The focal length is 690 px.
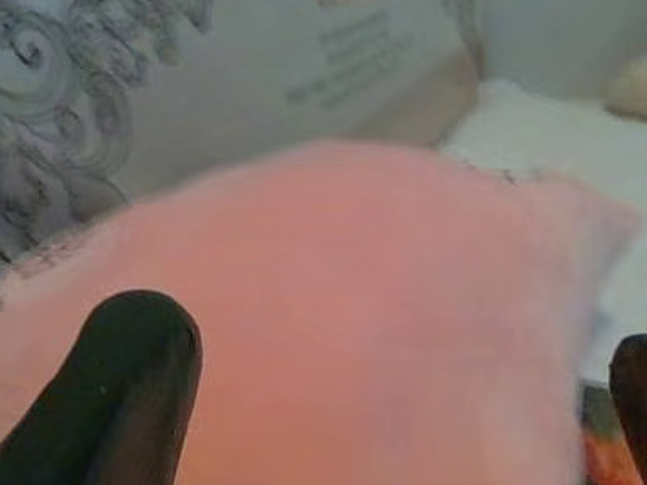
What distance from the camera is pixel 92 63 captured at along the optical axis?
39.5cm

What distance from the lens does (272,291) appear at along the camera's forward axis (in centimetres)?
23.7

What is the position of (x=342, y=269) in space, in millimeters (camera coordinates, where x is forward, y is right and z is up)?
(252, 7, -10)

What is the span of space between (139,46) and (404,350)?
295 mm

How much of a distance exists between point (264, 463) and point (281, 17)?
48.8 cm

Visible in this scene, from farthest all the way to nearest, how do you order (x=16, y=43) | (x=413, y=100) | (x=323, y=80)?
(x=413, y=100) > (x=323, y=80) > (x=16, y=43)

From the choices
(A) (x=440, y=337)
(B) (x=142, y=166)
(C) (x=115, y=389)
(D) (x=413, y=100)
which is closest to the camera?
(C) (x=115, y=389)

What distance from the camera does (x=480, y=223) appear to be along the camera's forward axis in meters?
0.303

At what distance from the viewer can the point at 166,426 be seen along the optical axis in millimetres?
87

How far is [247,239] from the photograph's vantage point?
0.882ft

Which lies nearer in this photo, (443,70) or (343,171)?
(343,171)

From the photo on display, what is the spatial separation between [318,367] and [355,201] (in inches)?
4.40

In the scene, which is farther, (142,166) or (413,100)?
(413,100)

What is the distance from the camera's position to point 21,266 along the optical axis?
0.901 feet

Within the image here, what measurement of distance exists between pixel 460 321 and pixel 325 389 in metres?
0.065

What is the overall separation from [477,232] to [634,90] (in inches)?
34.13

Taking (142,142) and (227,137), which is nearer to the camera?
(142,142)

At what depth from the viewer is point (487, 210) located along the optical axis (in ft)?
1.037

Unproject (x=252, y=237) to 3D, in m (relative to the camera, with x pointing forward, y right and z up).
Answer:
(0.270, -0.027, 0.001)

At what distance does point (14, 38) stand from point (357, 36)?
1.530 feet

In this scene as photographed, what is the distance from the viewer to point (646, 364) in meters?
0.092

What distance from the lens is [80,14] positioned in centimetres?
38.7

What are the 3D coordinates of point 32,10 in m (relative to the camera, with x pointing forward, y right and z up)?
(0.358, -0.146, 0.116)
